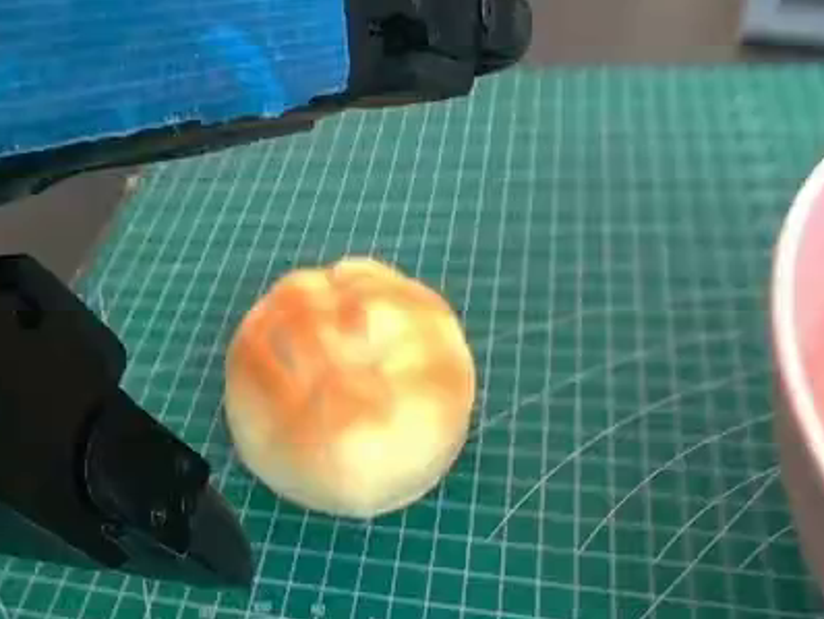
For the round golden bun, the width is 0.072 m.
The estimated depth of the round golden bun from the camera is 0.217 m.
